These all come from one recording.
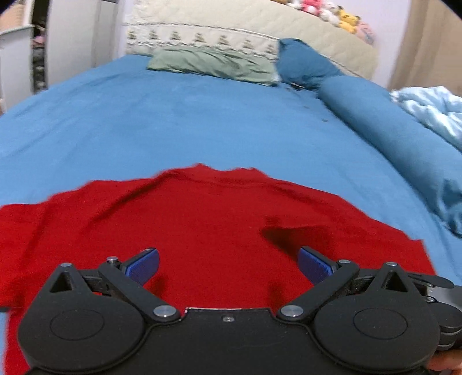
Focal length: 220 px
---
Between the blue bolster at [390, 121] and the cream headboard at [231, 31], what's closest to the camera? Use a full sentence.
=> In this photo, of the blue bolster at [390, 121] and the cream headboard at [231, 31], the one closer to the camera is the blue bolster.
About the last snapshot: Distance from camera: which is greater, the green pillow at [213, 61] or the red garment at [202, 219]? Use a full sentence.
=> Ranking the green pillow at [213, 61] and the red garment at [202, 219] by depth, the farther comes out as the green pillow.
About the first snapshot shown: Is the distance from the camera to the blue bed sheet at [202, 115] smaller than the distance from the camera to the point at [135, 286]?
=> no
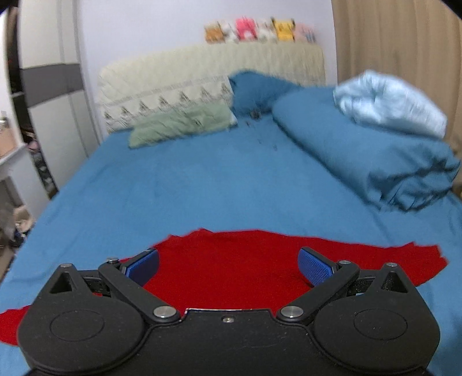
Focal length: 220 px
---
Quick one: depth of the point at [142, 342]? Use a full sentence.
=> From the viewpoint of this photo, the point at [142, 342] is 4.6 cm away.
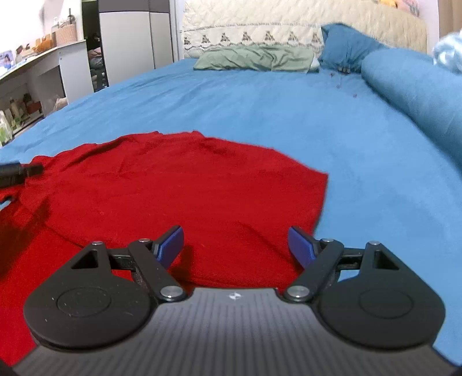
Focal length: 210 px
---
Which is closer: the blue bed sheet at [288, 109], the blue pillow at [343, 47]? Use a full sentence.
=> In the depth comparison of the blue bed sheet at [288, 109] and the blue pillow at [343, 47], the closer one is the blue bed sheet.
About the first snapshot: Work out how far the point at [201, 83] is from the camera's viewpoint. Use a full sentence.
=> The distance from the camera to the point at [201, 83] is 76.9 cm.
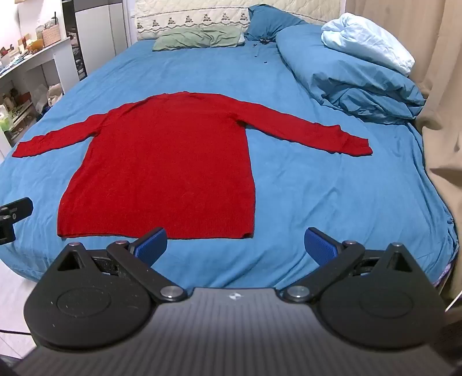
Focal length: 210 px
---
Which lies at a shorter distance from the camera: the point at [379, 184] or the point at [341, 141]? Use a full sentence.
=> Of the point at [379, 184] and the point at [341, 141], the shallower in depth is the point at [379, 184].
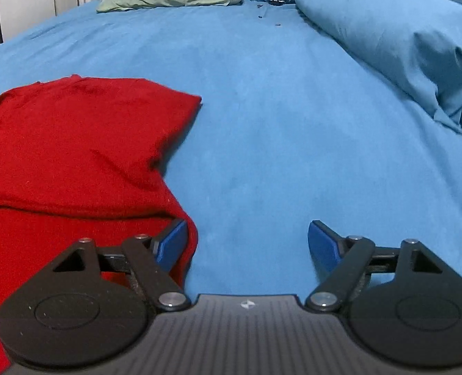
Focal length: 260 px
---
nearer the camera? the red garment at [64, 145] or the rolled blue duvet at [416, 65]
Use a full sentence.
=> Between the rolled blue duvet at [416, 65] and the red garment at [64, 145], the nearer to the camera turns out to be the red garment.
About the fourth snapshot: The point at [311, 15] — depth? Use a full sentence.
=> From where the picture was taken, the point at [311, 15] is about 141.1 cm away.
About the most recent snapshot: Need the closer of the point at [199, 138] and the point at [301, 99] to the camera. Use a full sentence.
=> Looking at the point at [199, 138] and the point at [301, 99], the camera sits closer to the point at [199, 138].
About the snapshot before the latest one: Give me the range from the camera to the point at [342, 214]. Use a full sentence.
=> The photo places the point at [342, 214] at a depth of 40.0 cm.
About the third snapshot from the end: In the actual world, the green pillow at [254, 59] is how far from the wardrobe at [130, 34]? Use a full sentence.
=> The green pillow at [254, 59] and the wardrobe at [130, 34] sit about 92.3 cm from each other.
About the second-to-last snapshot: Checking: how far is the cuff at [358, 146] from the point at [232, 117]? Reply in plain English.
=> Straight-line distance, the cuff at [358, 146] to the point at [232, 117]: 38.2 cm.
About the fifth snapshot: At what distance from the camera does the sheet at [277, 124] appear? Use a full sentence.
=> From the lens, the sheet at [277, 124] is about 22.2 cm away.
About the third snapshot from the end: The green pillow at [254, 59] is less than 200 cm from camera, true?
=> yes
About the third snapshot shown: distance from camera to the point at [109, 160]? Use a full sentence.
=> Along the camera's viewing axis, the point at [109, 160] is 29.3 cm out.
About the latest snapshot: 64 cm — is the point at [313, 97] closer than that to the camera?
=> yes
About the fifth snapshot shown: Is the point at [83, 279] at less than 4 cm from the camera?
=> no
